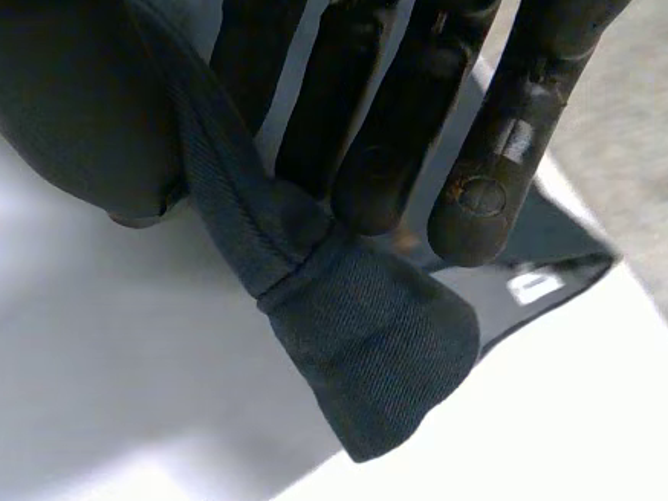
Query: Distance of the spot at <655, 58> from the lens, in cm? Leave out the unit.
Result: 56.4
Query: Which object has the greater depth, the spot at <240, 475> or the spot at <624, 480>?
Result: spot at <624, 480>
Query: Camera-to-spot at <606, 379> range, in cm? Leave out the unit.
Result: 40.4
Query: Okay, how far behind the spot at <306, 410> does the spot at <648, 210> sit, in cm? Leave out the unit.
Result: 38.3
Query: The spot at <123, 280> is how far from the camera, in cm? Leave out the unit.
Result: 17.7
